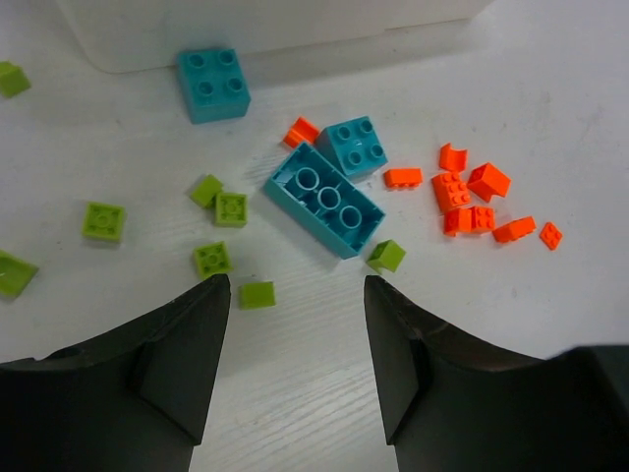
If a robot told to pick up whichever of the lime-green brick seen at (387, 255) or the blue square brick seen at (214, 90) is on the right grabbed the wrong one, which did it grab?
the blue square brick
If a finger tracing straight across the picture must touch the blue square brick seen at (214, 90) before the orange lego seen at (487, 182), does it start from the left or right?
left
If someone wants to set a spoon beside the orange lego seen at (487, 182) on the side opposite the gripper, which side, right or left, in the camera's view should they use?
right
